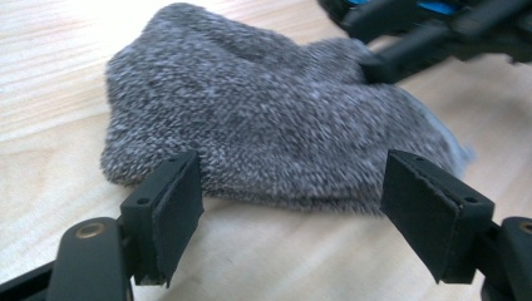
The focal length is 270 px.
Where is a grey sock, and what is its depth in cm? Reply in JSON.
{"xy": [270, 118], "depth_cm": 10.0}
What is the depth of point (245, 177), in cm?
9.8
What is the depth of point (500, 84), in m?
0.21
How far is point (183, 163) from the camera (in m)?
0.09
